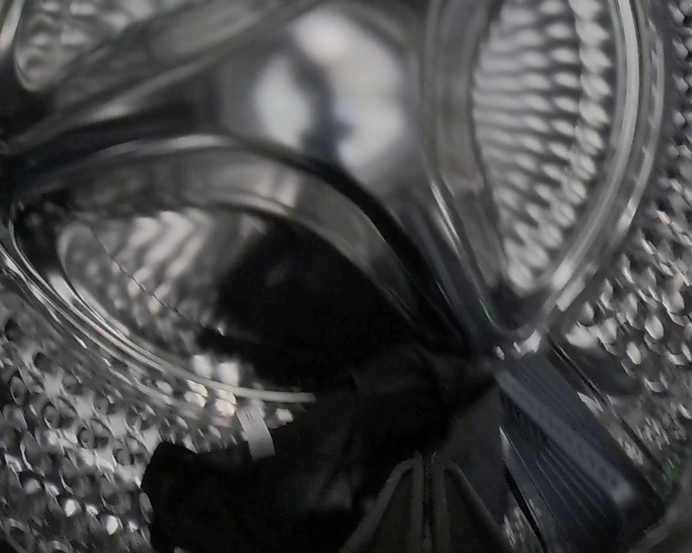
Which object has the greater depth, the spot at (641, 243) or the spot at (456, 60)? -> the spot at (641, 243)
Distance of the spot at (318, 266) from the lens (inches)? -> 7.5 inches
is the spot at (207, 184) closer than 3.4 inches to the camera
Write 1 for yes and 0 for no. -> 0
If you measured from the camera, would the spot at (337, 267) or the spot at (479, 52) be closer? -> the spot at (479, 52)
What's the z-distance of the spot at (159, 206) from the camera (inches)? -> 6.5 inches
